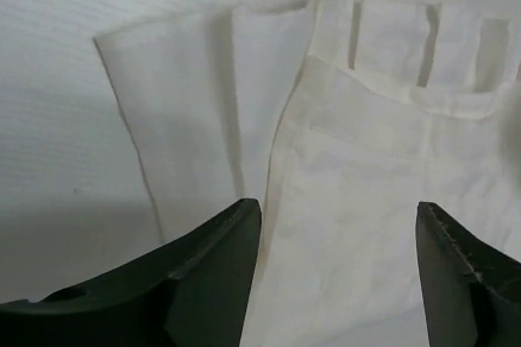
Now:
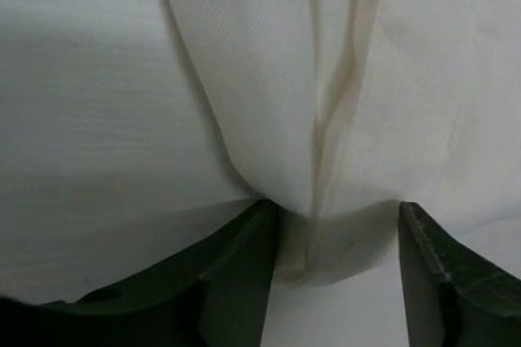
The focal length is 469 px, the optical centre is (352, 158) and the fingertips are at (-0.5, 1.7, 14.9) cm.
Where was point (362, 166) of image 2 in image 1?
[267, 303]
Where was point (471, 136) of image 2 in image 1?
[336, 282]
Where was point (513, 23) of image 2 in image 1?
[360, 213]
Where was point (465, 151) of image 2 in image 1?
[332, 291]
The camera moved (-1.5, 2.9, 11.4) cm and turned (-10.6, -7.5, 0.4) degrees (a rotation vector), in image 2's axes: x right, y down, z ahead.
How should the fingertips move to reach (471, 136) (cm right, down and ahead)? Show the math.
Same point in image 1: (336, 282)
Lens distortion: small
Without the rotation = (336, 282) rotated by (10.6, 7.5, -0.4) degrees = (398, 193)
Shift in x = 398 - 471 = -73 px
Pixels from centre = 398 - 352 = 46 px
Depth = (focal length · move right - pixels from centre · move ahead) / shift = (469 · (-1.5) - 46 · 11.4) / (-73) = (-703.5 - 524.4) / (-73) = -1227.9 / (-73) = 16.8 cm
Right of the camera = (x - centre x) · depth / focal length = (471 - 352) · 16.8 / 469 = 4.3 cm
Down from the camera = (y - centre y) · depth / focal length = (136 - 158) · 16.8 / 469 = -0.8 cm
From the fingertips = (right, down, depth) - fingertips = (4.3, -0.8, 16.8) - (-0.5, 1.7, 14.9) = (4.8, -2.5, 1.9) cm
If I closed now, would that point be between the fingertips? no
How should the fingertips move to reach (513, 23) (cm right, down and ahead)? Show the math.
Same point in image 1: (360, 213)
Lens distortion: small
Without the rotation = (360, 213) rotated by (10.6, 7.5, -0.4) degrees = (422, 126)
Shift in y = 126 - 23 = 103 px
Pixels from centre = 126 - 158 = -32 px
Depth = (focal length · move down - pixels from centre · move ahead) / shift = (469 · 2.9 - (-32) · 11.4) / 103 = (1360.1 - (-364.8)) / 103 = 1724.9 / 103 = 16.7 cm
Right of the camera = (x - centre x) · depth / focal length = (513 - 352) · 16.7 / 469 = 5.7 cm
Down from the camera = (y - centre y) · depth / focal length = (23 - 158) · 16.7 / 469 = -4.8 cm
From the fingertips = (right, down, depth) - fingertips = (5.7, -4.8, 16.7) - (-0.5, 1.7, 14.9) = (6.2, -6.5, 1.8) cm
If I closed now, would that point be between the fingertips? no
